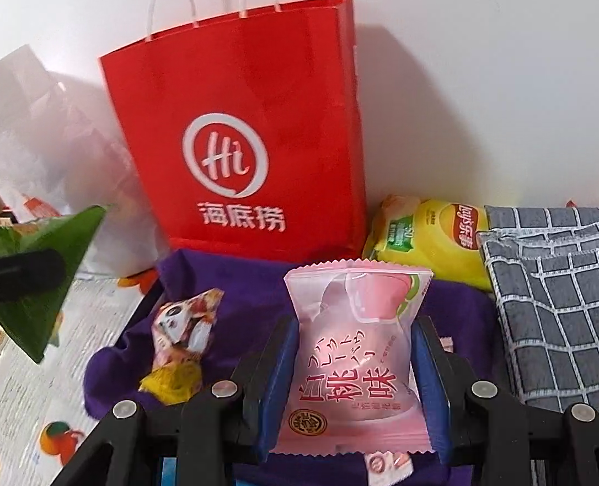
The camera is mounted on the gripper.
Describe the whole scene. A black gripper is around a pink snack packet above a purple cloth, with a panda-print packet lying to the left. Behind are a red paper bag with a white "Hi" logo, a yellow Lay's bag and a pale plastic bag against a white wall. A grey checked cloth is on the right, and part of a green leaf-like shape shows on the left.
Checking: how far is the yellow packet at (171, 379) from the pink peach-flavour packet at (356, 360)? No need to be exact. 0.21 m
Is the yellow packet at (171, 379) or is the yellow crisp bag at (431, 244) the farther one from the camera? the yellow crisp bag
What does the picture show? A gripper is at a pink snack packet over a purple cloth, with other snacks, bags and a checked cloth around it.
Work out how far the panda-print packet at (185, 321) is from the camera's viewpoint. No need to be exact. 0.28 m
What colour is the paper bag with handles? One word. Red
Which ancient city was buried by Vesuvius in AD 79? Pompeii was buried when Vesuvius erupted in AD 79.
